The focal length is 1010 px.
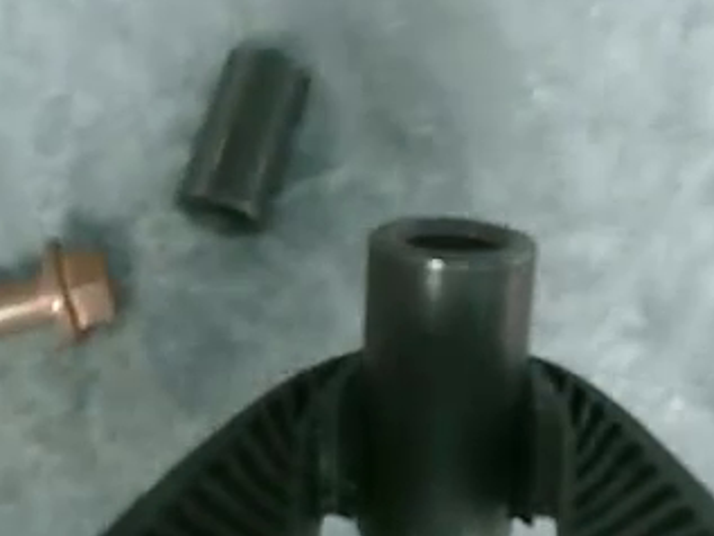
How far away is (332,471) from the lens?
11.4 cm

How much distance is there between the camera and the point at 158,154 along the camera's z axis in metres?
0.211

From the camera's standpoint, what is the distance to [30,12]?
0.703ft

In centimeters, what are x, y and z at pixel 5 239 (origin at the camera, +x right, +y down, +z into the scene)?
(-6.5, -0.6, 20.3)

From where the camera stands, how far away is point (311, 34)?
8.75 inches

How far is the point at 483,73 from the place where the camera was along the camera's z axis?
0.742 feet

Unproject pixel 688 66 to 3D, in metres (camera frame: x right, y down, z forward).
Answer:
(0.080, -0.049, 0.235)

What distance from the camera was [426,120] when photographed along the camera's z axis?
0.726 ft

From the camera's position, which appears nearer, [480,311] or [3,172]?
[480,311]

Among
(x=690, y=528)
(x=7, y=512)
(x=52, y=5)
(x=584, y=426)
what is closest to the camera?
(x=690, y=528)

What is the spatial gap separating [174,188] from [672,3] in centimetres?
12.7

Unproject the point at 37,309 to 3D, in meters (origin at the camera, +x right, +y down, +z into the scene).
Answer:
(-0.056, 0.007, 0.193)

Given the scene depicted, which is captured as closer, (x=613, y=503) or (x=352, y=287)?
(x=613, y=503)

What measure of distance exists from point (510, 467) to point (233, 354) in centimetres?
9.5

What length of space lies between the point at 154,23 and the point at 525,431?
137 mm

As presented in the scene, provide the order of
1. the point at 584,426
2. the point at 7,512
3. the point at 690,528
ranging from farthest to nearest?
1. the point at 7,512
2. the point at 584,426
3. the point at 690,528

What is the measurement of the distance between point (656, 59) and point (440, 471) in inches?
6.06

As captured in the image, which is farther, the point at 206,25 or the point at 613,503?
the point at 206,25

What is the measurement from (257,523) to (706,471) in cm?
13.9

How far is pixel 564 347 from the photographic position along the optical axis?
0.213 meters

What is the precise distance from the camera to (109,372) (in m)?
0.199

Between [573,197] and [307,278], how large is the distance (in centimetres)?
6.2

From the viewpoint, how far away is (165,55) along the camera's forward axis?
216 millimetres
